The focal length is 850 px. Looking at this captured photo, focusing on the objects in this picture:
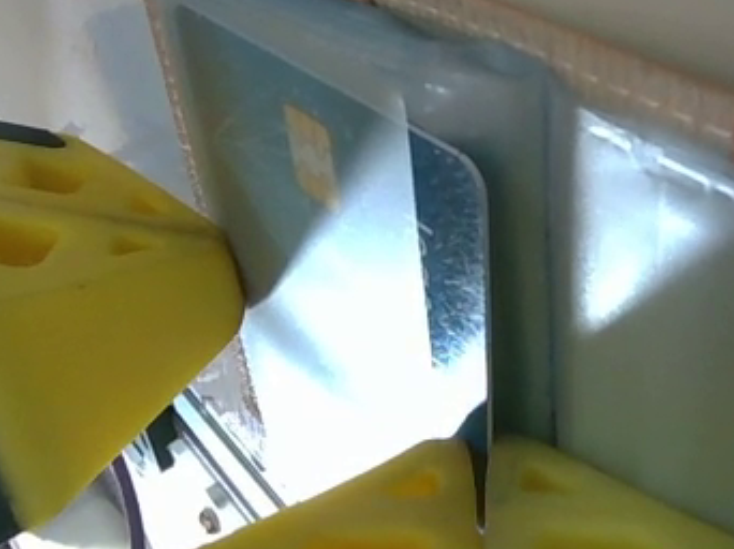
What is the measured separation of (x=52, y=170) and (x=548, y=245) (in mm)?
91

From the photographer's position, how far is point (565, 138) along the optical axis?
0.209ft

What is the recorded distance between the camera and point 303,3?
8.7cm

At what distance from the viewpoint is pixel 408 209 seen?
0.271 ft

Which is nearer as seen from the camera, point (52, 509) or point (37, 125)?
point (52, 509)

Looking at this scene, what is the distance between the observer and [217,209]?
13.5 centimetres

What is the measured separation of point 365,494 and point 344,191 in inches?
1.26

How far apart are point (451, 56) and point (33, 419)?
0.07 meters

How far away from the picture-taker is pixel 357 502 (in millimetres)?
78

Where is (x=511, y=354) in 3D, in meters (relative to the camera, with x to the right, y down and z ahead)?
(0.014, 0.008, 0.081)

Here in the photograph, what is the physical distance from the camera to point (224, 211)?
0.434 ft

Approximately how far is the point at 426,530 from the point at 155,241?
6.5 centimetres

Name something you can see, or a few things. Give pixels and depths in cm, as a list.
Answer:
- blue plastic credit card (353, 277): 10.2 cm

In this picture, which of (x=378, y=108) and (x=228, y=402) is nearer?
(x=378, y=108)

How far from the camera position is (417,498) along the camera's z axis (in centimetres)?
7.9

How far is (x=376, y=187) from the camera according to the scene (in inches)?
3.40

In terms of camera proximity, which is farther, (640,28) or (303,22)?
(303,22)

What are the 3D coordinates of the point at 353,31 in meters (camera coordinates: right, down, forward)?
(-0.001, -0.023, 0.079)
